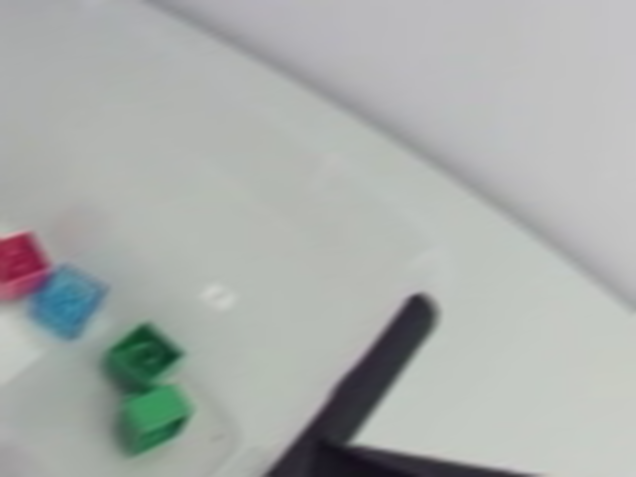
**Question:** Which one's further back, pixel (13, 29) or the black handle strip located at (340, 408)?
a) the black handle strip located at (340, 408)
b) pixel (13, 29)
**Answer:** b

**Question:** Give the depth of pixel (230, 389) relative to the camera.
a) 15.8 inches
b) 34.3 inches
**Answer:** a

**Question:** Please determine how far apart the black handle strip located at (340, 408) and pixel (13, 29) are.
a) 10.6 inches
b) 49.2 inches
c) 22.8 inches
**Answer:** a

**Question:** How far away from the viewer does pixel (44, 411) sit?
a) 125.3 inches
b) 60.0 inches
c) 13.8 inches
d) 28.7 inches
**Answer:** c

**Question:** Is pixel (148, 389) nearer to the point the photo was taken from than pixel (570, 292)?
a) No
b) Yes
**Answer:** b

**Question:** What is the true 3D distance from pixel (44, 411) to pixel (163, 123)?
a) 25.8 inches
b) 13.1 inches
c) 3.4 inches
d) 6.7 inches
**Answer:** d

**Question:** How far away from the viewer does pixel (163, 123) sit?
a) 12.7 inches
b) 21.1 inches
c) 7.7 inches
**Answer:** a

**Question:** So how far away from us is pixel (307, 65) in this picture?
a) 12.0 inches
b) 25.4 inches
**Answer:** b

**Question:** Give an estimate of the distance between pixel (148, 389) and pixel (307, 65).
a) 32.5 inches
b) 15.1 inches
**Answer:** b

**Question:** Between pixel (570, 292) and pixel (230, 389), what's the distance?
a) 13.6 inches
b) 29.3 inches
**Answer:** a

